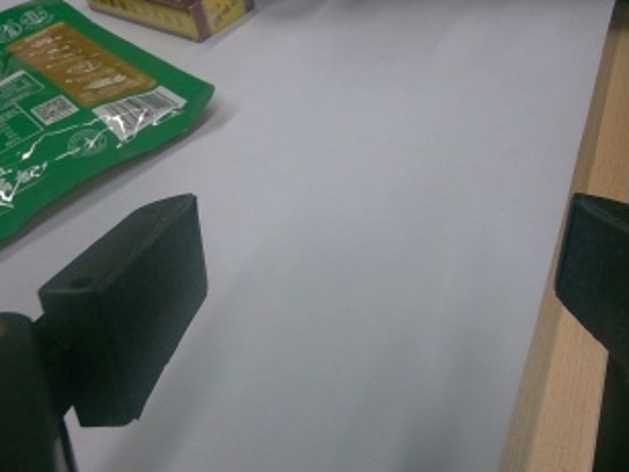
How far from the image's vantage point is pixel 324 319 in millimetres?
166

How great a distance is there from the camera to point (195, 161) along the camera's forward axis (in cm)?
23.1

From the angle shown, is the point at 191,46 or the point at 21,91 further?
the point at 191,46

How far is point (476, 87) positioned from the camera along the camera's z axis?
24.8cm

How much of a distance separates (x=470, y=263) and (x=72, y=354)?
5.59 inches

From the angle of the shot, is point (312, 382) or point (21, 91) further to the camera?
point (21, 91)

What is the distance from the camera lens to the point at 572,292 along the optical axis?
90 mm

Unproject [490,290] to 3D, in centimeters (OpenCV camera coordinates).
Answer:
(6.7, 2.1, 16.4)

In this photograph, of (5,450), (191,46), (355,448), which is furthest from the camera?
(191,46)

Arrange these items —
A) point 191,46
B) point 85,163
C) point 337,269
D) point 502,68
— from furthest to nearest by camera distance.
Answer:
point 191,46, point 502,68, point 85,163, point 337,269

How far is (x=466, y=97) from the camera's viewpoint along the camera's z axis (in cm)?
24.2

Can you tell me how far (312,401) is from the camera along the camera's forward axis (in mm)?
147

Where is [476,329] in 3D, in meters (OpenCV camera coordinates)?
(0.058, 0.033, 0.155)

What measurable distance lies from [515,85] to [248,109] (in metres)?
0.153

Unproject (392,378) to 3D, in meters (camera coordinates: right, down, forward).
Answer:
(0.026, 0.048, 0.148)

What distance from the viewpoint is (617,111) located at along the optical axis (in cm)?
24.8

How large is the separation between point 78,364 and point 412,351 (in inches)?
4.32

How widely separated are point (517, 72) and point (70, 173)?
248 mm

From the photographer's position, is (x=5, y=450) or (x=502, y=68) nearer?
(x=5, y=450)

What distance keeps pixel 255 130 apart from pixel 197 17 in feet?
0.371

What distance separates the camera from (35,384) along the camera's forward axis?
58 millimetres

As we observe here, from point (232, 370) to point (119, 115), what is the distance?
0.523 ft

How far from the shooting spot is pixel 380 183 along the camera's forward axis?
0.207m
